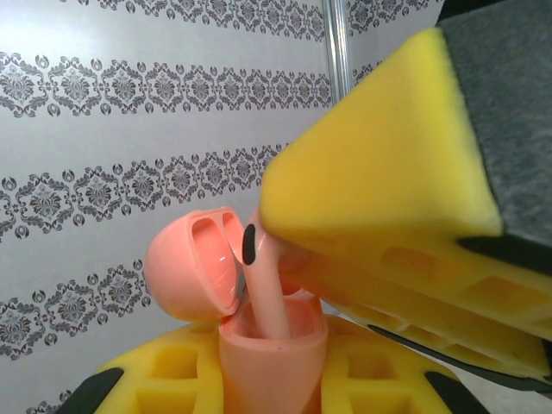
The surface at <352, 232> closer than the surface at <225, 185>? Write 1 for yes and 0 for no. 1
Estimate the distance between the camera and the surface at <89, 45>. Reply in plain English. Looks like 0.424 m.
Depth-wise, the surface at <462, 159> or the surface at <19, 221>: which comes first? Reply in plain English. Should be the surface at <462, 159>.
